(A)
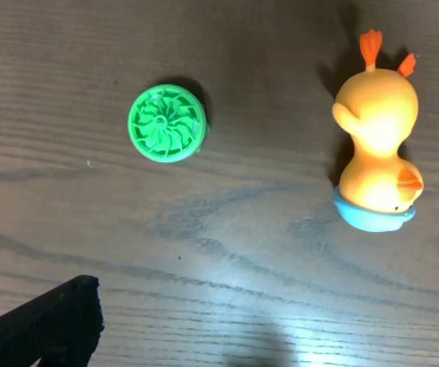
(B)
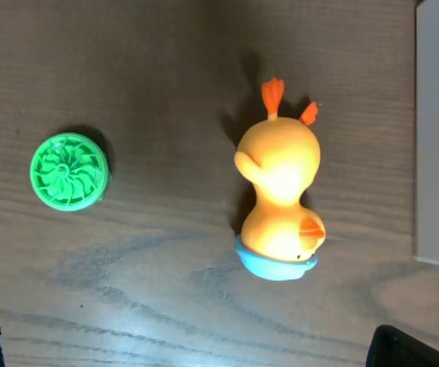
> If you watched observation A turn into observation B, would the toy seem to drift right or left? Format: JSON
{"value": "left"}
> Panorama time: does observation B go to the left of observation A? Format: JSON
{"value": "no"}
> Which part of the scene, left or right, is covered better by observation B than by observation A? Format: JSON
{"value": "right"}
